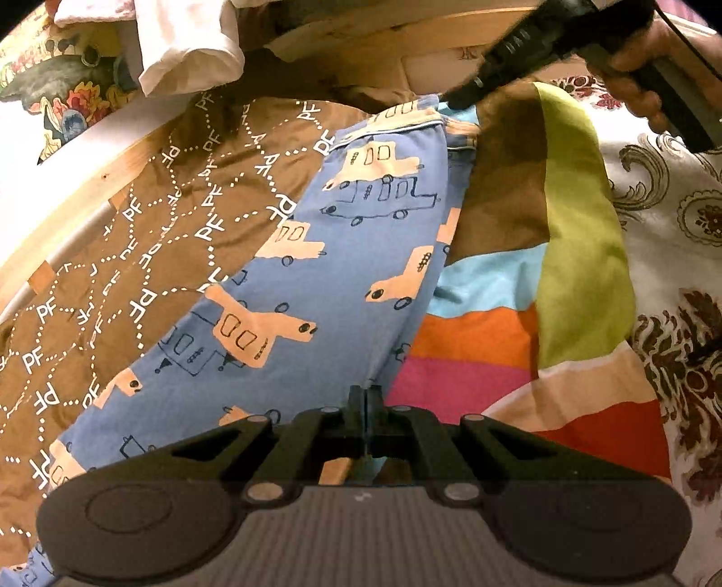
(1) Give me the range from the camera to the brown blanket at 149,253. Report lengths in cm. Return JSON.
Solution: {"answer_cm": 29}
(2) Report the depth value at the spot at 510,343. Report lengths in cm. Return JSON.
Solution: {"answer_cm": 17}
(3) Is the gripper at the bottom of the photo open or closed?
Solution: It looks closed, with its two fingers together in the middle.
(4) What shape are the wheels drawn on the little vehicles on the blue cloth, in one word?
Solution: Round
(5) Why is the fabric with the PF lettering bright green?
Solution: The fabric with the PF lettering is actually brown, not green.
